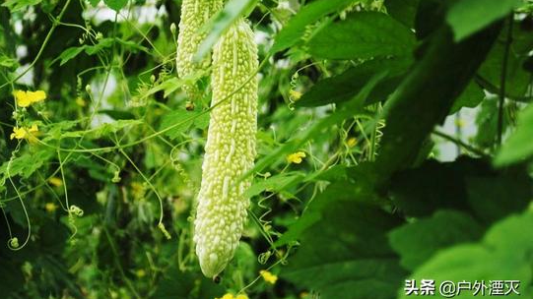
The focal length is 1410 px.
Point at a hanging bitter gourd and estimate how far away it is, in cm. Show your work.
Pixel: (228, 149)
Edge pixels: (214, 275), (241, 20)
Size in pixels = √((241 − 214)² + (275 − 20)²) = 256 px
Physical size ≈ 26.4 cm
Depth = focal length × physical size ÷ size in pixels = 1410 × 26.4 ÷ 256 = 145.4 cm
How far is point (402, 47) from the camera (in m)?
1.312
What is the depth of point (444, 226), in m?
0.997
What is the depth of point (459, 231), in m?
0.994
